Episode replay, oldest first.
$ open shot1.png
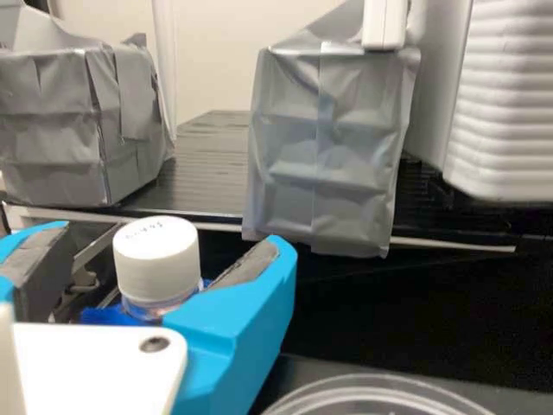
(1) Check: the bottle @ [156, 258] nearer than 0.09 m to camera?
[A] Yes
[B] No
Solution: [B] No
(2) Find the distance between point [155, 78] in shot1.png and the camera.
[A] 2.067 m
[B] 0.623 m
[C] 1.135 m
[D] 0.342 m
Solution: [D] 0.342 m
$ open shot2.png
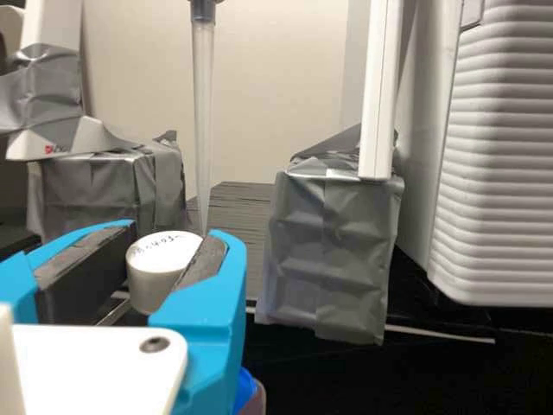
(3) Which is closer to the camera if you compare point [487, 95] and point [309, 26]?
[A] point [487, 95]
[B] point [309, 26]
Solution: [A] point [487, 95]
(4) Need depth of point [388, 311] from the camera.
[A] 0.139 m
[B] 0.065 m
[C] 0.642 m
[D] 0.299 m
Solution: [D] 0.299 m
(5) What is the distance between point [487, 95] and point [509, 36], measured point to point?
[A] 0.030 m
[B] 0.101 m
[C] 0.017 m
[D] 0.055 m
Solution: [A] 0.030 m
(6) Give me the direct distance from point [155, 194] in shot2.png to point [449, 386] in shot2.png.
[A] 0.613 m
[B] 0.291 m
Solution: [B] 0.291 m
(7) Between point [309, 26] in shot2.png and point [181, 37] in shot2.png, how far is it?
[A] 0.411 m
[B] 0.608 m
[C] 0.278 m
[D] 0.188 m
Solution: [C] 0.278 m
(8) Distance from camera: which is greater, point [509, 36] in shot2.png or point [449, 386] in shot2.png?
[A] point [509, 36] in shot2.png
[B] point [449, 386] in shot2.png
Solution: [B] point [449, 386] in shot2.png
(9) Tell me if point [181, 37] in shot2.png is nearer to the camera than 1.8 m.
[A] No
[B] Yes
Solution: [B] Yes
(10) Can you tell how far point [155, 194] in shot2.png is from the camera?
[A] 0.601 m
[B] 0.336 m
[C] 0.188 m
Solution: [B] 0.336 m
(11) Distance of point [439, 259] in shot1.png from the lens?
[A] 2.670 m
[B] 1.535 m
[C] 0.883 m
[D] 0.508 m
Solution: [D] 0.508 m
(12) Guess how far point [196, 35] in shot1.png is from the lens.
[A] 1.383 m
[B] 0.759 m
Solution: [B] 0.759 m
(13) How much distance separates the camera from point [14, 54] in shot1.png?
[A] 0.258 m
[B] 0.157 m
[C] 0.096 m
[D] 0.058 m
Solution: [A] 0.258 m
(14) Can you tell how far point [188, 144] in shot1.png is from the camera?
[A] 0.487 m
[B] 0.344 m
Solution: [A] 0.487 m
